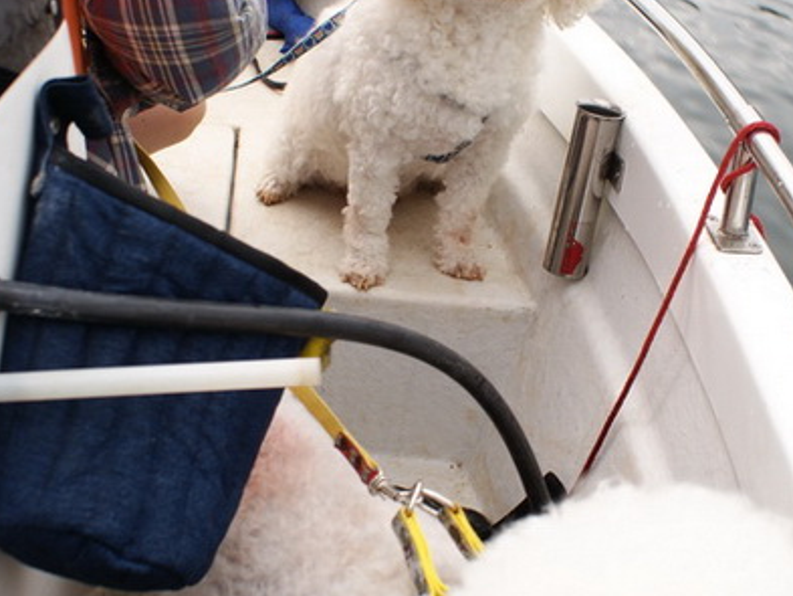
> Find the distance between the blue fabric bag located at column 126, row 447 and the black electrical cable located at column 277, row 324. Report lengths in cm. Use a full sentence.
The distance of the blue fabric bag located at column 126, row 447 from the black electrical cable located at column 277, row 324 is about 12.8 centimeters.
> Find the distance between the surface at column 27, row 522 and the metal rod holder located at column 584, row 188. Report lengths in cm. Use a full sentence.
The distance of the surface at column 27, row 522 from the metal rod holder located at column 584, row 188 is about 76.2 centimeters.
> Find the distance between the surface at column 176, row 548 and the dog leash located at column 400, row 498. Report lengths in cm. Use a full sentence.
The distance of the surface at column 176, row 548 from the dog leash located at column 400, row 498 is about 16.5 centimeters.
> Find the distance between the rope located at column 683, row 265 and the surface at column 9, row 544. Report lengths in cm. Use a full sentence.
The distance of the rope located at column 683, row 265 from the surface at column 9, row 544 is about 60.3 centimeters.
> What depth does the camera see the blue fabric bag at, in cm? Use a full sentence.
Looking through the camera, the blue fabric bag is about 72.5 centimeters away.
